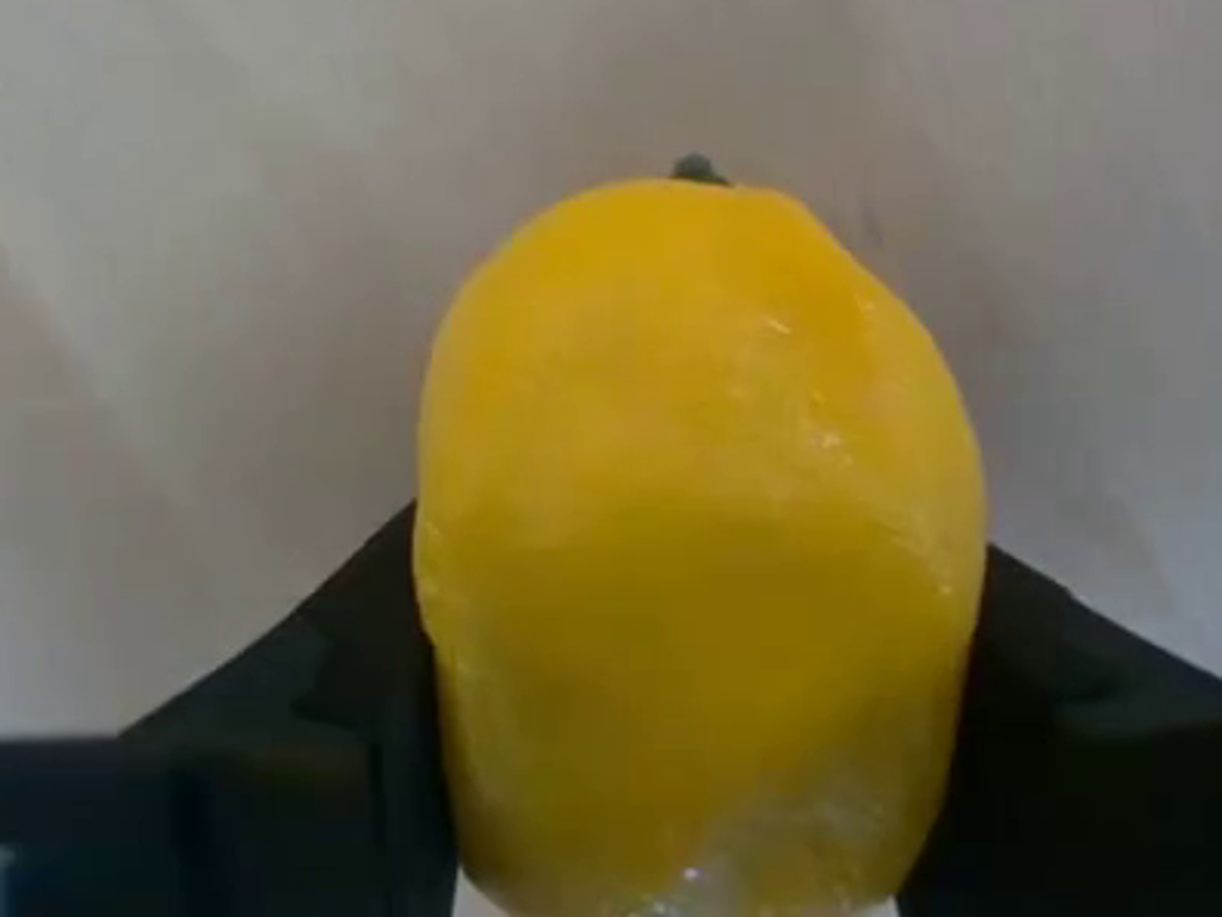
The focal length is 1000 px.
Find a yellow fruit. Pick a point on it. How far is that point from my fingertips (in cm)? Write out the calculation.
Where the fingertips would meet: pixel (655, 524), depth ≈ 10.9 cm
Yellow fruit: pixel (702, 510), depth ≈ 6.6 cm
Ahead = object depth − fingertip depth = 6.6 − 10.9 = -4.3 cm
Right of the fingertips ≈ -0.1 cm
Down from the fingertips ≈ -0.8 cm
Straight-line distance = √(ahead² + right² + down²) = √((-4.3)² + (-0.1)² + (-0.8)²) = 4.4 cm
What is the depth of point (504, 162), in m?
0.10
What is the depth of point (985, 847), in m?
0.07
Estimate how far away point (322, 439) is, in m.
0.11
